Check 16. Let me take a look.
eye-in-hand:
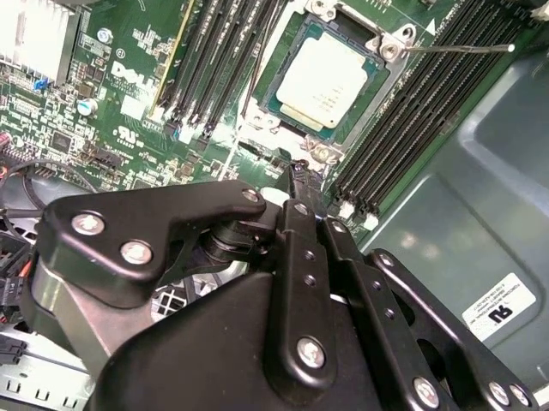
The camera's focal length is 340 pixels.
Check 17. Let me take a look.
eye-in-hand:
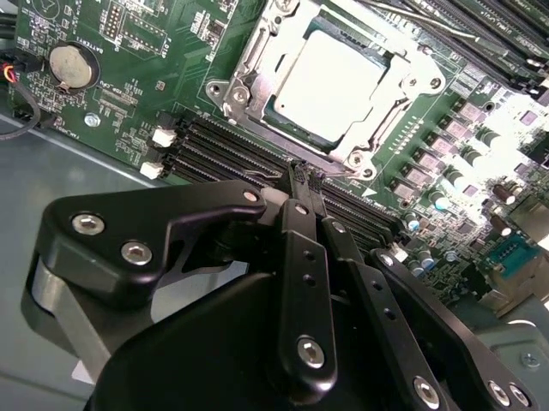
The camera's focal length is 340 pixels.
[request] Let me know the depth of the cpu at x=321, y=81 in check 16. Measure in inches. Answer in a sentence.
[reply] The cpu at x=321, y=81 in check 16 sits about 7.6 inches away.
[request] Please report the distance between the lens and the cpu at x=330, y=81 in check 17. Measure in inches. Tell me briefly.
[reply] Looks like 6.3 inches.
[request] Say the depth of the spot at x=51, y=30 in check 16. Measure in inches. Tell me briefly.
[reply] 7.1 inches, roughly.
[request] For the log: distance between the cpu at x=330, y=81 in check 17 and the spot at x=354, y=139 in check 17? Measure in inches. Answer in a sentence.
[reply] The distance is about 1.3 inches.
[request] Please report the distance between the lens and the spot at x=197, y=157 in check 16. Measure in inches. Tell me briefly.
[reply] Looks like 9.0 inches.
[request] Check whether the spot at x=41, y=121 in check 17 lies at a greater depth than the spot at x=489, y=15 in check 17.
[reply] Yes.
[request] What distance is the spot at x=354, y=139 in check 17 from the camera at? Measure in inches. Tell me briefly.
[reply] Looks like 6.9 inches.
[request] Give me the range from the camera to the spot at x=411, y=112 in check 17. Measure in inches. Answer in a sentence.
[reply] That's 6.8 inches.
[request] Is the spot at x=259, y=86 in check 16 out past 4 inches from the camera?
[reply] Yes.
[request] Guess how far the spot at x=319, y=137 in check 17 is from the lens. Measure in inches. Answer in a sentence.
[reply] I'd estimate 7.0 inches.
